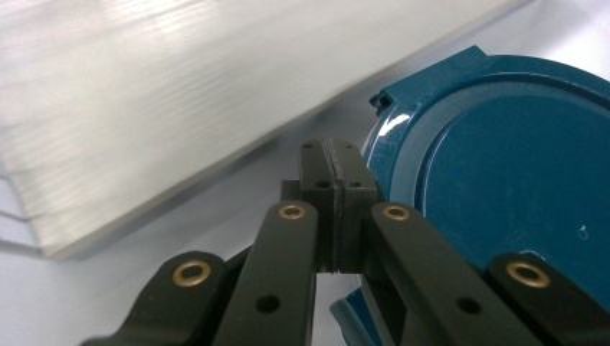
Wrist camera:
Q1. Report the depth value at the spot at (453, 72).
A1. 5.1 inches.

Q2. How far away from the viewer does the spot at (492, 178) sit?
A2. 4.4 inches.

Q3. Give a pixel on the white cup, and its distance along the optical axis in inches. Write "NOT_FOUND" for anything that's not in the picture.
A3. NOT_FOUND

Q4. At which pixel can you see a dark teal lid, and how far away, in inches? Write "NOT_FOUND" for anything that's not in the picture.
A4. (504, 173), 4.5 inches

